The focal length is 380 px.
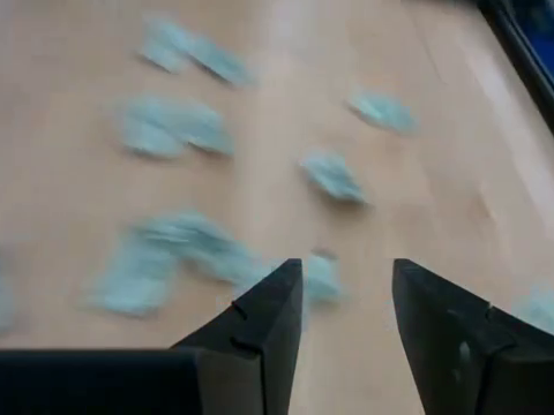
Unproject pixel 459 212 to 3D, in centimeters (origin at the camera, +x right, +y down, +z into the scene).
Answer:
(13.8, 0.4, 27.0)

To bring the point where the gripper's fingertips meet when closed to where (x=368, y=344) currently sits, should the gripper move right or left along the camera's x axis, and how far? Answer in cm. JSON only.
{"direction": "right", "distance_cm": 3.0}

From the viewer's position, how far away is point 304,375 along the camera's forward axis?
7.31 inches

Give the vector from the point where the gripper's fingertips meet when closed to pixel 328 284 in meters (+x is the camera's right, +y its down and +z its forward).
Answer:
(0.009, 0.024, 0.100)

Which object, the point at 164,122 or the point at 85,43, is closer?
the point at 164,122

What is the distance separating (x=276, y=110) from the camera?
299 millimetres

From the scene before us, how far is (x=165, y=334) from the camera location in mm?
187

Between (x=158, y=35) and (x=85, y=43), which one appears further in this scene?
(x=158, y=35)

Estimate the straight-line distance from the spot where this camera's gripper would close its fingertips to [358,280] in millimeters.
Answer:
121

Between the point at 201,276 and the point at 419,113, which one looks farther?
the point at 419,113

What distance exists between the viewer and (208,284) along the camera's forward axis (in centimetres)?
20.6

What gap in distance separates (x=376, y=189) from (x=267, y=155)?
8.3cm

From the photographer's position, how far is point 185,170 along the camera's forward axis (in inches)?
9.78

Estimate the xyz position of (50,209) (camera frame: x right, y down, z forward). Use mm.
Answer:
(-124, 1, 216)

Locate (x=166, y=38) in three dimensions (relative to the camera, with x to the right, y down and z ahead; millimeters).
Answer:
(-92, -143, 325)

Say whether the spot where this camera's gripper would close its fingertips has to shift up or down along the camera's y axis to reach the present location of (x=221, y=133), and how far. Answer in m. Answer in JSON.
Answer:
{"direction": "up", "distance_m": 0.072}

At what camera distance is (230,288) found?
0.206 metres

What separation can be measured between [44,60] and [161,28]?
9.6 centimetres

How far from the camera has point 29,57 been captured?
0.932 feet

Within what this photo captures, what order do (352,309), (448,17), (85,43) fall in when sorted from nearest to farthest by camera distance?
(352,309) → (85,43) → (448,17)

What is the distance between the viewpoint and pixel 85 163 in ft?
0.782

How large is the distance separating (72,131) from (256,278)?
0.507ft

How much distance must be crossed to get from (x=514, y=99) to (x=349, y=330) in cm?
33.7

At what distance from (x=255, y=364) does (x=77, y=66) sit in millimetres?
301

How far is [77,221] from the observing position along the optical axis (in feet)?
0.705

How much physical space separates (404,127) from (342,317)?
0.613 feet

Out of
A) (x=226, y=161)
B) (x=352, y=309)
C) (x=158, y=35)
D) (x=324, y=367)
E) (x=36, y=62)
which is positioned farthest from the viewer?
(x=158, y=35)
